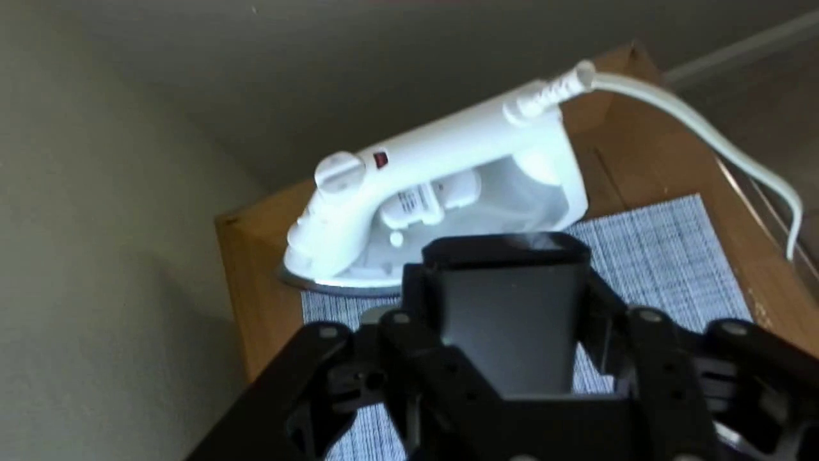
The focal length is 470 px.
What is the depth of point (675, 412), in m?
0.082
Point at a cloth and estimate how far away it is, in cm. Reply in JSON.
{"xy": [658, 257], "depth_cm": 35.7}
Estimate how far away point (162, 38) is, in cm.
54.2
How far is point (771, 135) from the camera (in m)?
1.062
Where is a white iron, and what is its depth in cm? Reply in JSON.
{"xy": [382, 186], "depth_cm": 29.0}
